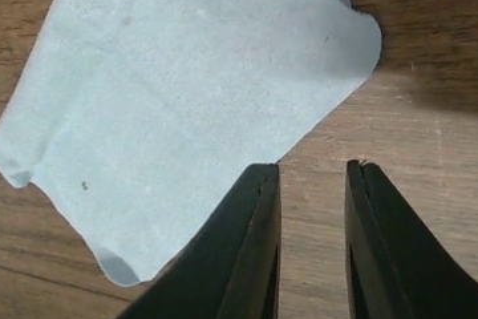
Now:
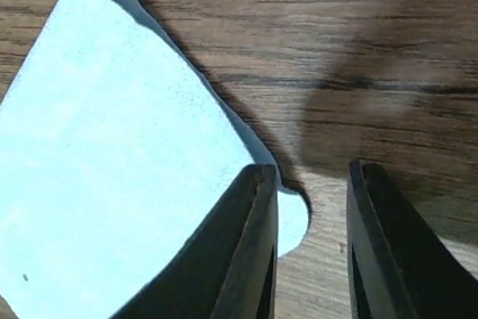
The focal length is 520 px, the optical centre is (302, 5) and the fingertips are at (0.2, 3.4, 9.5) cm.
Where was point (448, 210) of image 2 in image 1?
out of view
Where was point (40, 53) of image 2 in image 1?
out of view
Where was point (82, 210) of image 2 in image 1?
[144, 95]
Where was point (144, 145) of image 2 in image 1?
[207, 3]
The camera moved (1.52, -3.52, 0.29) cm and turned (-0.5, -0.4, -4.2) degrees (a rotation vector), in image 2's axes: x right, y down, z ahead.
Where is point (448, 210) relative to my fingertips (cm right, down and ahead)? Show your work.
Match in image 1: out of view, so can't triangulate
Depth ≈ 9.1 cm
Right of the camera = (x - centre x) * depth / focal length = (448 - 302) * 9.1 / 520 = 2.6 cm
Down from the camera = (y - centre y) * depth / focal length = (210 - 5) * 9.1 / 520 = 3.6 cm
From the fingertips = (right, down, depth) - fingertips = (2.6, 3.6, 9.1) - (0.2, 3.4, 9.5) = (2.4, 0.2, -0.4) cm
If I closed now, would that point be between the fingertips? maybe
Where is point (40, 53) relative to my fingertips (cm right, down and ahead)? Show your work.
Match in image 1: out of view, so can't triangulate
Depth ≈ 11.9 cm
Right of the camera = (x - centre x) * depth / focal length = (40 - 302) * 11.9 / 520 = -6.0 cm
Down from the camera = (y - centre y) * depth / focal length = (53 - 5) * 11.9 / 520 = 1.1 cm
From the fingertips = (right, down, depth) - fingertips = (-6.0, 1.1, 11.9) - (0.2, 3.4, 9.5) = (-6.2, -2.3, 2.4) cm
If I closed now, would that point be between the fingertips? no
